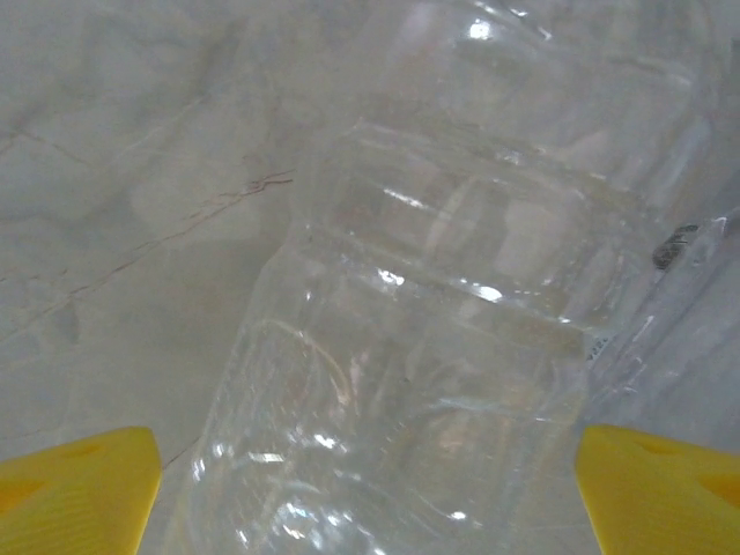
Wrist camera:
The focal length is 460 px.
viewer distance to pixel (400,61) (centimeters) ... 10.7
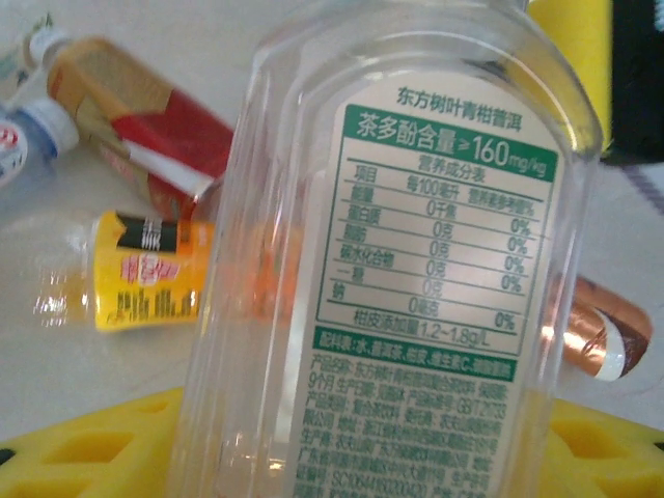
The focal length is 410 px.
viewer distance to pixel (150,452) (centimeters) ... 6.2
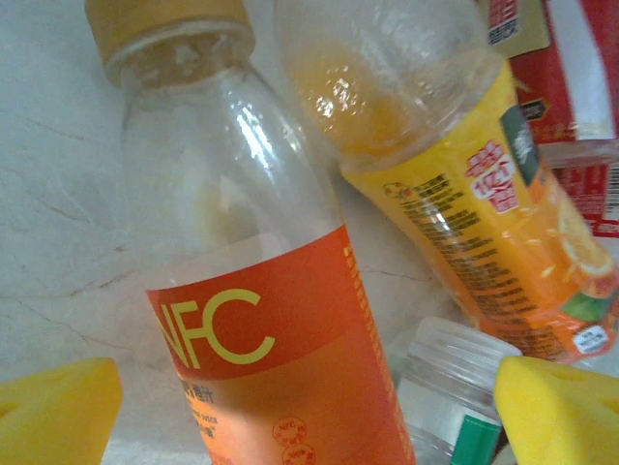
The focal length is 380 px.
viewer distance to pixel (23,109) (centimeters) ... 10.7
